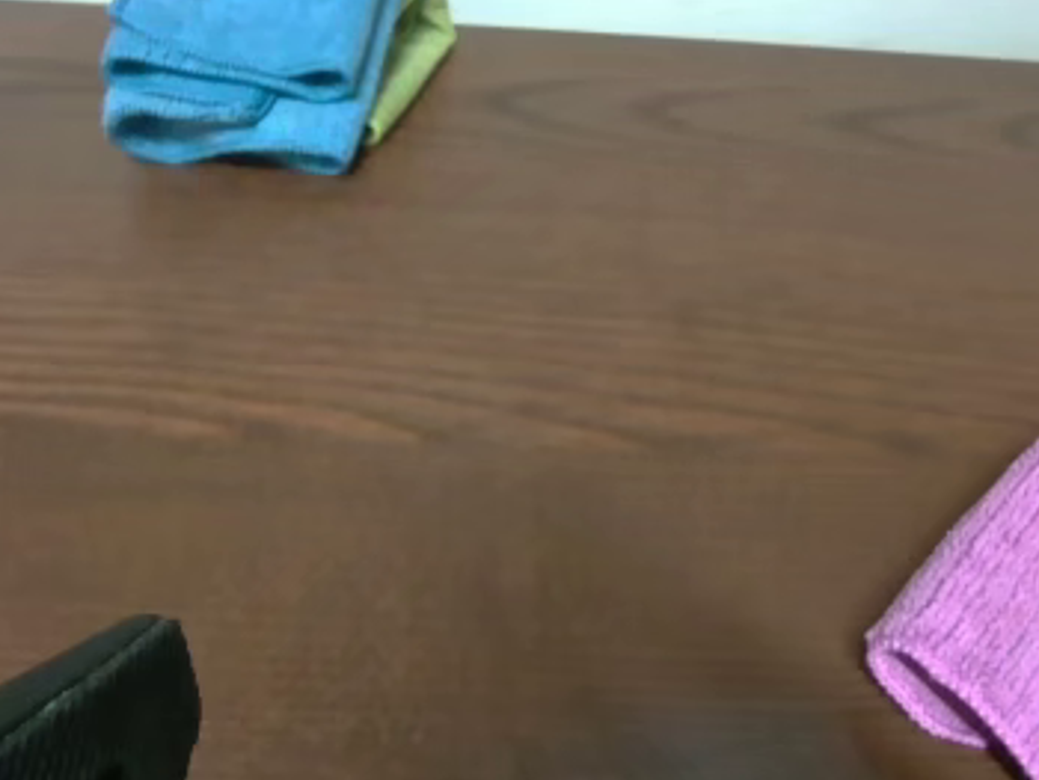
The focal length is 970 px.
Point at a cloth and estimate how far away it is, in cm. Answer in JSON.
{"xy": [247, 51], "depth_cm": 43.4}
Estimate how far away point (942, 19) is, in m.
0.620
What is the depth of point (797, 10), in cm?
61.6
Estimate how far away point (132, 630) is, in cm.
8.8
